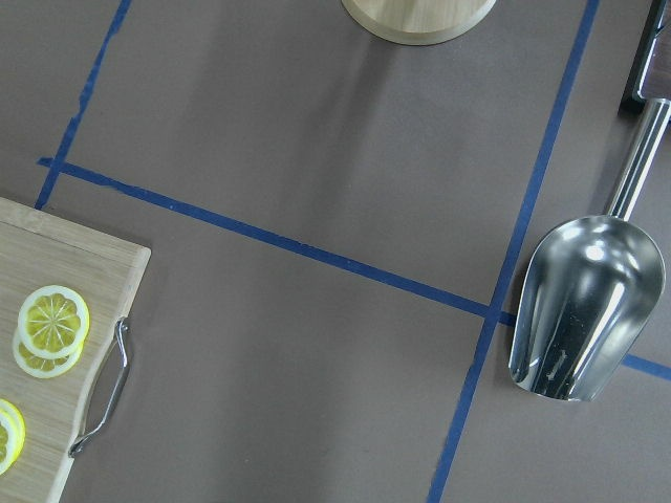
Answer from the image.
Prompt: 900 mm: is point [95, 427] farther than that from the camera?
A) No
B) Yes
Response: A)

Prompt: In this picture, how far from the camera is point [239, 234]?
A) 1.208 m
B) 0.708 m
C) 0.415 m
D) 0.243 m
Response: C)

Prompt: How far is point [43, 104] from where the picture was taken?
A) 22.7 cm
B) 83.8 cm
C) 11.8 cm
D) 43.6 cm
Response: D)

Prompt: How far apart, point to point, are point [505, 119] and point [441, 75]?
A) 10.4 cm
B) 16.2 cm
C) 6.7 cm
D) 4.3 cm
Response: C)

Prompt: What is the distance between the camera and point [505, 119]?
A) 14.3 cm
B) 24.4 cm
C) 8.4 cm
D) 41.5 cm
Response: D)

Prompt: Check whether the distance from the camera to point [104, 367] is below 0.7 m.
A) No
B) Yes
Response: B)

